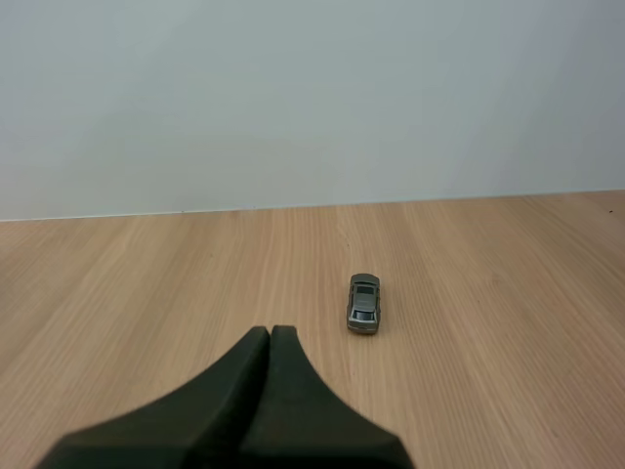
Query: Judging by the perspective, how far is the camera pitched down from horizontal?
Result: 32 deg
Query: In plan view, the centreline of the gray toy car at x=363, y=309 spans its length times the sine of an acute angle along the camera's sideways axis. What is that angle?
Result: 10 deg
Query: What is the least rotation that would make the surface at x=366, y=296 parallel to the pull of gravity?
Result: 87 deg
